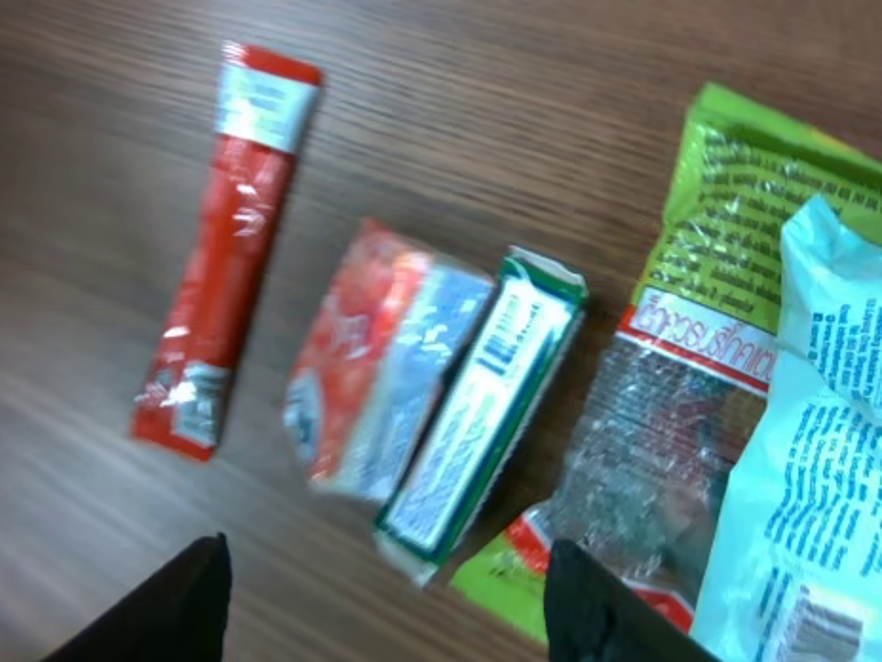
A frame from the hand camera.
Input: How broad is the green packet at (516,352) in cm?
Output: 2.4
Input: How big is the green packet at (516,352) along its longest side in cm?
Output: 10.2
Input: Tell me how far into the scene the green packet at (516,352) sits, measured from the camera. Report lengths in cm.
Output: 17.2
